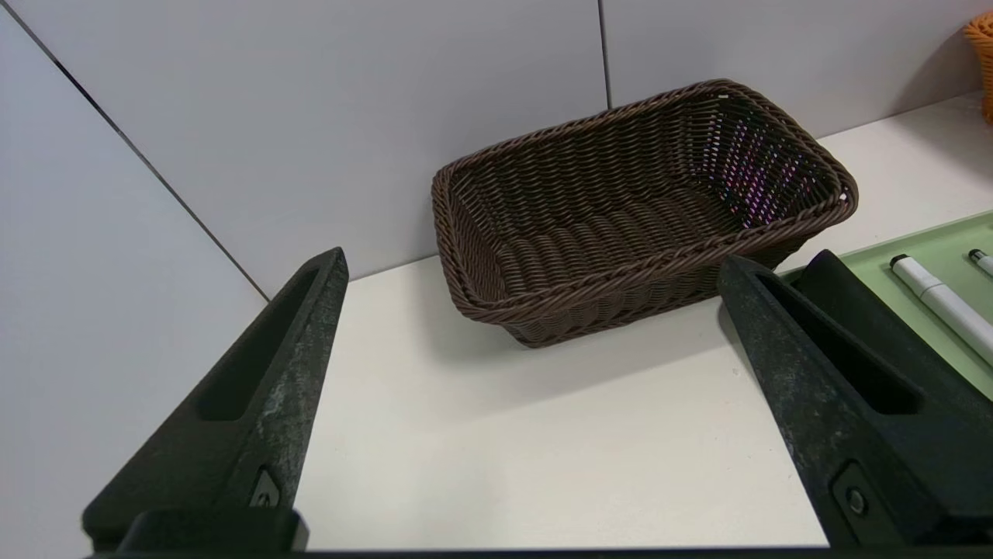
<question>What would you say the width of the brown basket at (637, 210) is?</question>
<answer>About 195 mm across.</answer>
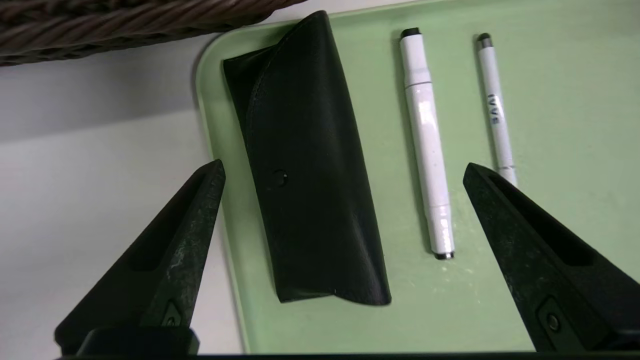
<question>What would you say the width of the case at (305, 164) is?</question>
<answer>About 65 mm across.</answer>
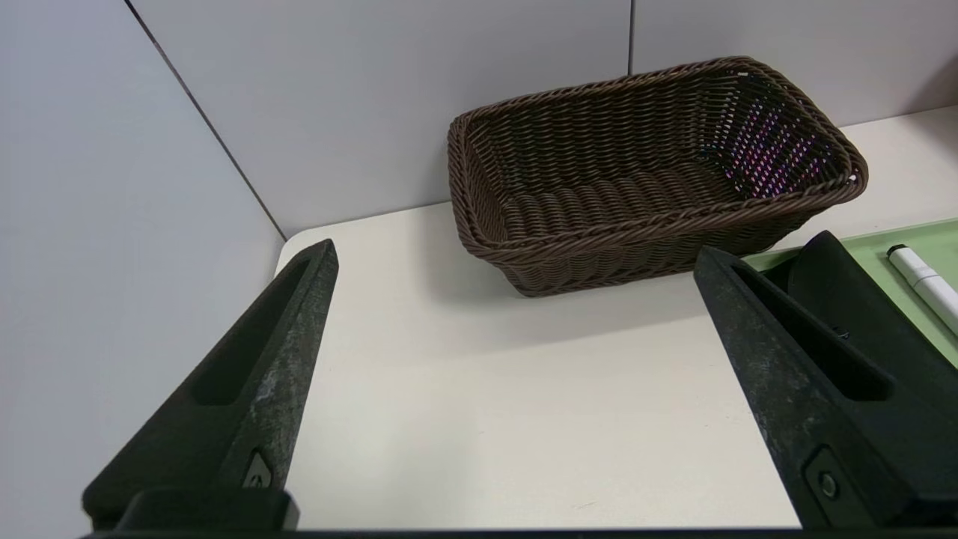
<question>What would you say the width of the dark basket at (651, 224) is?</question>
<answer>About 191 mm across.</answer>
